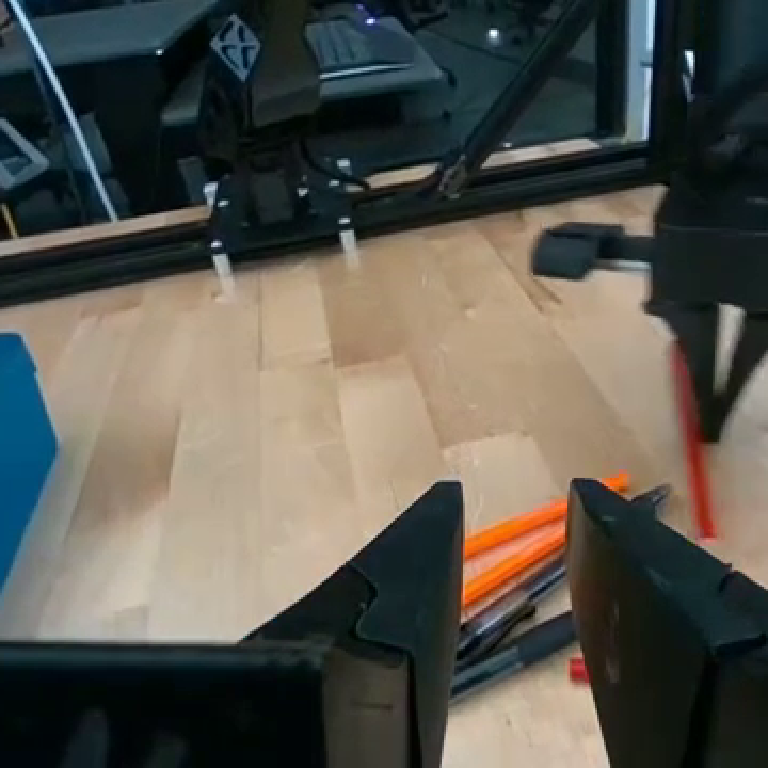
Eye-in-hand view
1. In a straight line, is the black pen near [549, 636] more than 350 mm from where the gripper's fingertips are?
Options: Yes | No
No
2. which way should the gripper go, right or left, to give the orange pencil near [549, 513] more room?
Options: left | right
left
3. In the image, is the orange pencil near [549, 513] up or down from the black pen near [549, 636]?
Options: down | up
up
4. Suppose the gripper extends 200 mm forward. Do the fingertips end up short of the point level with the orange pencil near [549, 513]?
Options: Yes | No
No
